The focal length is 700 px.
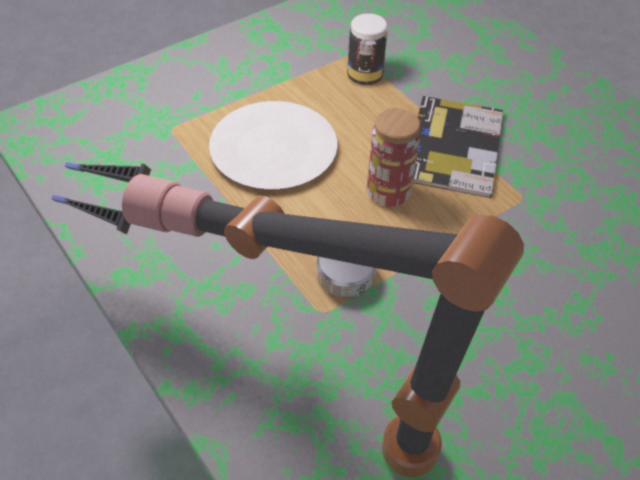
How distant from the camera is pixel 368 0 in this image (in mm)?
1467

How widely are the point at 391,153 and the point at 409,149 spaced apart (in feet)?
0.086

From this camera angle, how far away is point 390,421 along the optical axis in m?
0.834

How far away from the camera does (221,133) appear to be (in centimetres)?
117.6

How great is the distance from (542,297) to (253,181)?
1.540ft

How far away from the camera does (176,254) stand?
3.371ft

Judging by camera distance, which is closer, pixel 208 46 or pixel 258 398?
pixel 258 398

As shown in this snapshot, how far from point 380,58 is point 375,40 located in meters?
0.041

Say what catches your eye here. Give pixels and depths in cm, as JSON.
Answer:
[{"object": "plate", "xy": [273, 144], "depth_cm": 117.5}]

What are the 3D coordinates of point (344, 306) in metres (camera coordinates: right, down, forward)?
(0.034, 0.093, 0.975)

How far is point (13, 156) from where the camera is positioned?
3.774 ft

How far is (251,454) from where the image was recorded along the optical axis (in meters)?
0.837

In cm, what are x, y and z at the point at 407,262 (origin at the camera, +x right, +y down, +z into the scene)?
(7.3, 1.9, 58.7)

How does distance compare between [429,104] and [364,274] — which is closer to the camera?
[364,274]

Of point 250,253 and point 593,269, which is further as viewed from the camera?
point 593,269

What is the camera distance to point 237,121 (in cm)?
119.8

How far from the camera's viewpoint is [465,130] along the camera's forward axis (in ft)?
3.929

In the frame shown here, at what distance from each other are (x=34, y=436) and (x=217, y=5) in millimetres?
1797
